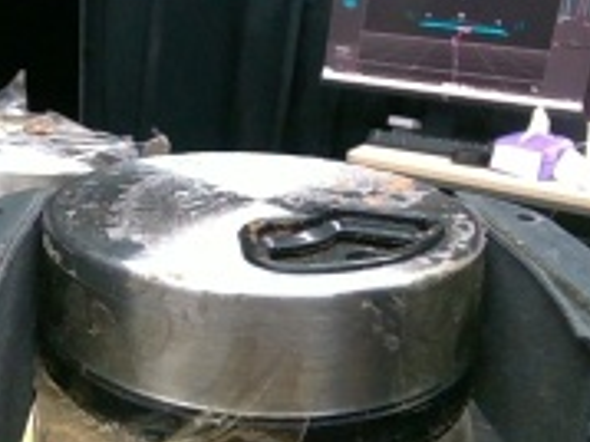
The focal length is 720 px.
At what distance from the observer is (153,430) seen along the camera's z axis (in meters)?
0.067

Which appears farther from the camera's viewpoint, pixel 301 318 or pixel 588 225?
pixel 588 225

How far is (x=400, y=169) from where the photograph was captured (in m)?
1.456

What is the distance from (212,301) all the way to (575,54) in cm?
178.1

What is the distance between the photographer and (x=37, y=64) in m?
1.406

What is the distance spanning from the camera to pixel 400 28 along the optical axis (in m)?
1.763

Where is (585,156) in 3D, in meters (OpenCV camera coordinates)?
(0.558, -0.128, 1.496)

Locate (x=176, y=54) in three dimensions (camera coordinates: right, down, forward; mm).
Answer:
(-280, -390, 1642)

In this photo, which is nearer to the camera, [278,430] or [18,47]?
[278,430]

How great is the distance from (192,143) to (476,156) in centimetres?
73.4

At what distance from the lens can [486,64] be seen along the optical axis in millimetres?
1733

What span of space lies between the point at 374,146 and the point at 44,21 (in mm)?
747

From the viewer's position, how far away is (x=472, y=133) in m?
1.855

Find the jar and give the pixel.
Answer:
(262, 291)

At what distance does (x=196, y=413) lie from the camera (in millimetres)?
66

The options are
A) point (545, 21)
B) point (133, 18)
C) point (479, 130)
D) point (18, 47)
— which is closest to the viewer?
point (18, 47)

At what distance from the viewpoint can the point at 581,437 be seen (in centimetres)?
7.4

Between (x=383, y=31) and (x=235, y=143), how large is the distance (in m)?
0.612
